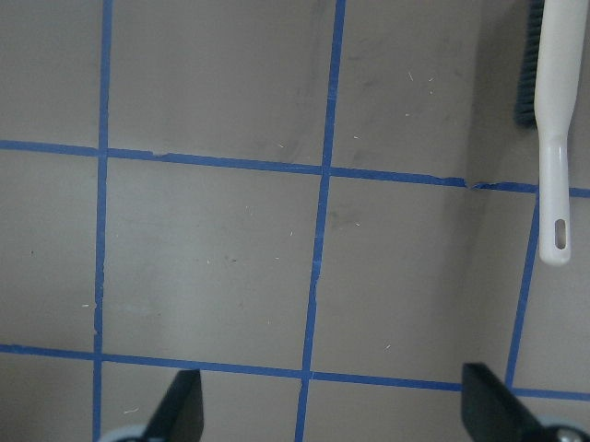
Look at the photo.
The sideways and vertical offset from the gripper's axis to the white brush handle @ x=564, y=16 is 229 mm right and 221 mm up.
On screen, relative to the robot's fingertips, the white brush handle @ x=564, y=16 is higher.
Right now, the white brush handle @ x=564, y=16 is 407 mm from the gripper tips.
